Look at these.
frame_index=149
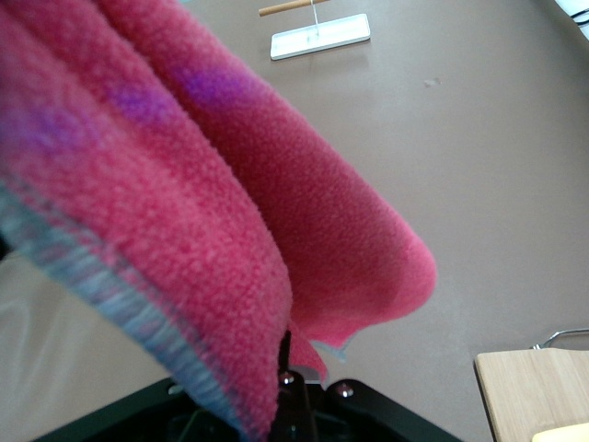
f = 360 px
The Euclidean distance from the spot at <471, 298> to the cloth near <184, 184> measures 0.437 meters.
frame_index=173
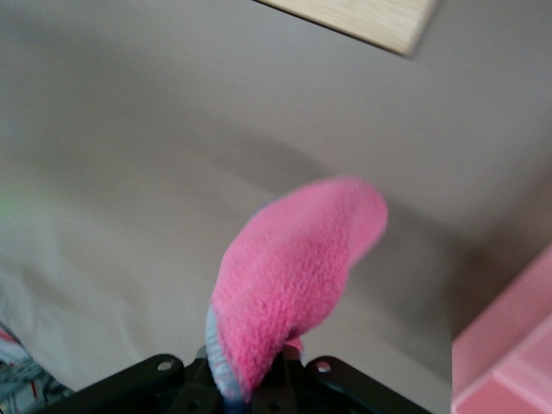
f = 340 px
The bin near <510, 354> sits 0.299 meters from the camera.
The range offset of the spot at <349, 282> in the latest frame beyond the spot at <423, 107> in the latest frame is 0.086 meters.
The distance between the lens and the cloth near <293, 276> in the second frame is 0.173 meters.
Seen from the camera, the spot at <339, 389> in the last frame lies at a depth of 0.097 meters.
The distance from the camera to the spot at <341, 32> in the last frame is 0.361 meters.
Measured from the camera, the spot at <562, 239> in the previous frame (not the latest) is 0.453 meters away.
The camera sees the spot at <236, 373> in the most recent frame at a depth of 0.115 meters.
